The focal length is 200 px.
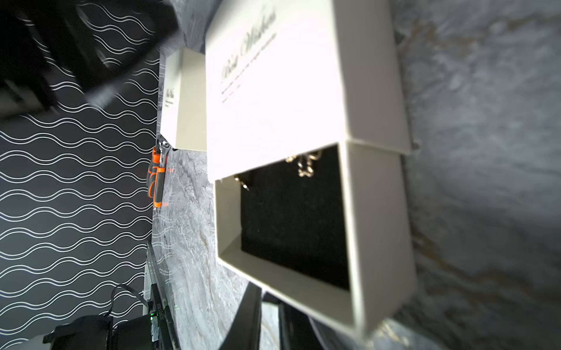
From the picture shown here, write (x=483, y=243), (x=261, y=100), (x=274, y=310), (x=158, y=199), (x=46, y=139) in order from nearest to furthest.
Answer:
(x=483, y=243), (x=261, y=100), (x=274, y=310), (x=158, y=199), (x=46, y=139)

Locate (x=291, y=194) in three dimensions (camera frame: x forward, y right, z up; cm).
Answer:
(9.0, 0.9, -1.0)

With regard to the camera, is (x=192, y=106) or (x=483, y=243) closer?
(x=483, y=243)

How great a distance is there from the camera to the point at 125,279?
0.585 m

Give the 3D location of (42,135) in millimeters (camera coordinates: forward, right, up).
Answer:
(463, -544, 78)

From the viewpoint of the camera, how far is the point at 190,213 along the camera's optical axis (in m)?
0.252

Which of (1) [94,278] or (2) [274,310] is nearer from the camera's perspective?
(2) [274,310]

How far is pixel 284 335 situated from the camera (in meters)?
0.060

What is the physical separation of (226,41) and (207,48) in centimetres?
2.5

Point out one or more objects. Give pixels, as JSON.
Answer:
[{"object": "open drawer", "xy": [373, 231]}]

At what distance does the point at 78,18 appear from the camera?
13.5 centimetres

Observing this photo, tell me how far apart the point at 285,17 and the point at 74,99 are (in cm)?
66.9

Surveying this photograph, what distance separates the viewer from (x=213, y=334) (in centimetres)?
17.9

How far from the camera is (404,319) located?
0.198 feet

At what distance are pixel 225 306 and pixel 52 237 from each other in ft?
1.987

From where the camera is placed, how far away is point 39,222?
47.2 cm

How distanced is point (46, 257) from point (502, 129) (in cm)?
77.9

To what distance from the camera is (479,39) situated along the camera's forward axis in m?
0.049
